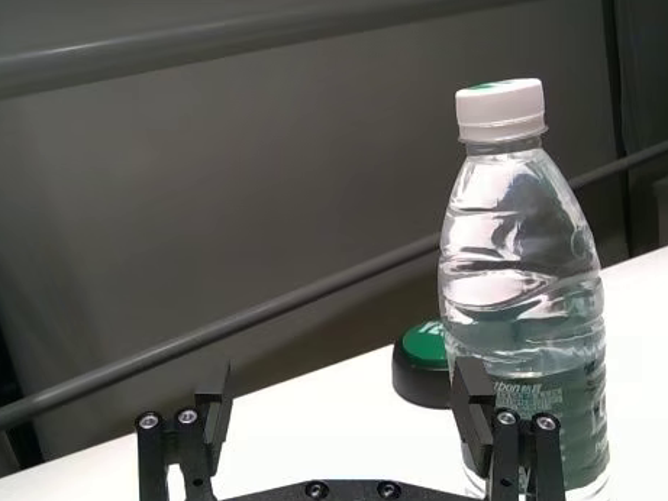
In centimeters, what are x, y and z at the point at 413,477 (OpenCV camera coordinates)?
(4.8, 13.7, 35.4)

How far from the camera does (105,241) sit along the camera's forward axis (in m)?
0.80

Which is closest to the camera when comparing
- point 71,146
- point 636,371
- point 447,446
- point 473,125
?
point 473,125

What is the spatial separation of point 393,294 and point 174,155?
47.8cm

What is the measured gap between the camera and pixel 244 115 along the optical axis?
86.0cm

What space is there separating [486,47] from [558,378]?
0.99 metres

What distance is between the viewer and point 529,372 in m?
0.22

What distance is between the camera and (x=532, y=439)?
14.1 centimetres

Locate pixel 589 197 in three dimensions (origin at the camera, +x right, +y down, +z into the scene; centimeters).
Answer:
(58.9, -12.3, 132.7)

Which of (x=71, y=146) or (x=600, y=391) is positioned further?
(x=71, y=146)

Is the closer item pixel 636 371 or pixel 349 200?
pixel 636 371

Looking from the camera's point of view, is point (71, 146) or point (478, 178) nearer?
point (478, 178)

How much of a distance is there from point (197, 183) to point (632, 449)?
66.6 cm

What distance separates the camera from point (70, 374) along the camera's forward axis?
2.686 ft

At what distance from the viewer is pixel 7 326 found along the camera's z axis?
76.7 cm

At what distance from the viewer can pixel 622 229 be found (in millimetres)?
1415

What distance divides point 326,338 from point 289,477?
2.132ft

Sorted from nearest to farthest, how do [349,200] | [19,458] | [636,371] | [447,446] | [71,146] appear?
[447,446], [636,371], [71,146], [19,458], [349,200]

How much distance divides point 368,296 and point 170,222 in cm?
39.1

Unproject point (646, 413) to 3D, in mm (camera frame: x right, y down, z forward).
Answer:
(197, 102, 369)

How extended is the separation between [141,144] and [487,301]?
2.248ft

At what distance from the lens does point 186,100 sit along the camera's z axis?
2.663 feet

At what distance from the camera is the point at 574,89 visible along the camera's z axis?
4.061 feet
